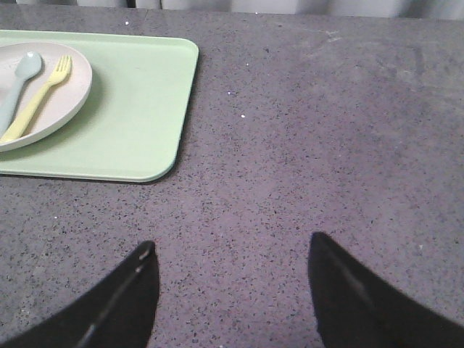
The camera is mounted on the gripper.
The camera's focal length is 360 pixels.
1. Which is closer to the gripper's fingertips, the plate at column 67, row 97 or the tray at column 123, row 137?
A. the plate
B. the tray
B
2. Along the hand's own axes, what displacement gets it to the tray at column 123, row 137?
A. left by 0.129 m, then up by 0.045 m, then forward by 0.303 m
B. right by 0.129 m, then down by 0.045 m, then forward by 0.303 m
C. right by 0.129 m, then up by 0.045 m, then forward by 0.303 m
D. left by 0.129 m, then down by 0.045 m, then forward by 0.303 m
D
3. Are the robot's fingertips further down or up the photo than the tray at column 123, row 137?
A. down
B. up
A
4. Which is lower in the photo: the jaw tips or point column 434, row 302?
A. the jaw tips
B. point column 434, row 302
B
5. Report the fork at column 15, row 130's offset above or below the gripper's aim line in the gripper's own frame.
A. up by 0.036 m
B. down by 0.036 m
B
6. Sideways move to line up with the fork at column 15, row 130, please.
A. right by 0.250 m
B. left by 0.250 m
B
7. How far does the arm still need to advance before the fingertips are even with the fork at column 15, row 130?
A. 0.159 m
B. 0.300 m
B
